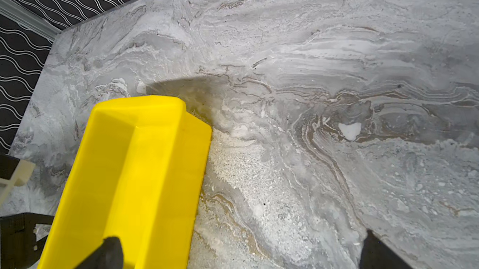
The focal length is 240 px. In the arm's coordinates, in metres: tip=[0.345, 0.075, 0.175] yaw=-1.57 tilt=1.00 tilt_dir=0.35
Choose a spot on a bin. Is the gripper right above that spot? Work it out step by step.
Bin: pixel (141, 183)
Where the gripper would land: (320, 241)
Gap right in the picture ≈ -0.247 m
Gap up in the picture ≈ 0.072 m
Picture right, in the arm's axes = (cos(yaw), sin(yaw)) = (cos(-1.57), sin(-1.57)) = (0.001, -1.000)
Picture up, in the arm's axes = (-sin(yaw), cos(yaw)) = (1.000, 0.001)
Move = gap right × picture right + gap up × picture up = -0.247 × (0.001, -1.000) + 0.072 × (1.000, 0.001) = (0.072, 0.247) m
New position = tip + move = (0.345, 0.075) + (0.072, 0.247) = (0.417, 0.322) m
Distance to move = √(0.072² + 0.247²) = 0.257 m
Lined up (within 0.02 m)? 0.257 ≥ 0.02, so no
